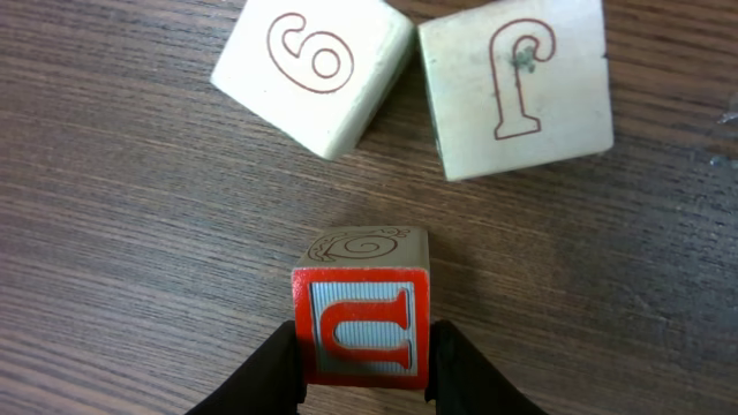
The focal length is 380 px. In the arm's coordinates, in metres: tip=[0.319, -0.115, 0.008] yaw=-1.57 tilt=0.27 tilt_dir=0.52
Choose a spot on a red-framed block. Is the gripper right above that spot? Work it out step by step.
Red-framed block: at (360, 310)
Going straight down, the gripper lands at: (366, 340)
Gap right in the image ≈ 0.000 m
Gap up in the image ≈ 0.014 m
Image right, in the arm's axes = (cos(yaw), sin(yaw)) = (cos(-1.57), sin(-1.57)) = (0.001, -1.000)
Image up, in the arm's axes = (-sin(yaw), cos(yaw)) = (1.000, 0.001)
Move = gap right * image right + gap up * image up = 0.000 * (0.001, -1.000) + 0.014 * (1.000, 0.001) = (0.014, 0.000) m
Target = tip + move = (0.319, -0.115) + (0.014, 0.000) = (0.333, -0.115) m
Length of the move = sqrt(0.014^2 + 0.000^2) = 0.014 m
Lined up (within 0.02 m)? 0.014 < 0.02, so yes
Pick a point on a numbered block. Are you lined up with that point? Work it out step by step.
Numbered block: at (314, 69)
Going straight down, the gripper lands at: (366, 340)
Gap right in the image ≈ -0.008 m
Gap up in the image ≈ 0.064 m
Image right, in the arm's axes = (cos(yaw), sin(yaw)) = (cos(-1.57), sin(-1.57)) = (0.001, -1.000)
Image up, in the arm's axes = (-sin(yaw), cos(yaw)) = (1.000, 0.001)
Move = gap right * image right + gap up * image up = -0.008 * (0.001, -1.000) + 0.064 * (1.000, 0.001) = (0.064, 0.008) m
Target = tip + move = (0.319, -0.115) + (0.064, 0.008) = (0.383, -0.107) m
Length of the move = sqrt(0.064^2 + 0.008^2) = 0.064 m
Lined up (within 0.02 m)? 0.064 >= 0.02, so no
